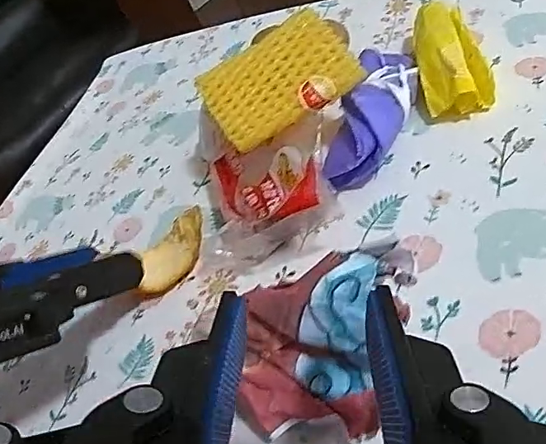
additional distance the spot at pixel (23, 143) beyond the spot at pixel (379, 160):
78.6 centimetres
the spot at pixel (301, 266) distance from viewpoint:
23.9 centimetres
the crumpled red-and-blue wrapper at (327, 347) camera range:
16.6 centimetres
